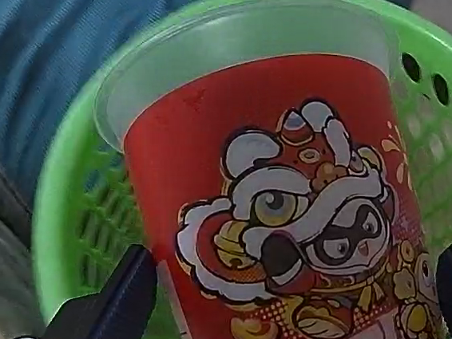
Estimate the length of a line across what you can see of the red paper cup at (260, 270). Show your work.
Physical span ≈ 5.9 cm
Endpoints: (166, 289), (423, 239)
Span in pixels = √((423 - 166)² + (289 - 239)²) = 262 px
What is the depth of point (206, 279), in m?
0.097
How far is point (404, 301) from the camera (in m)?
0.097
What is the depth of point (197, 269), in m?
0.098
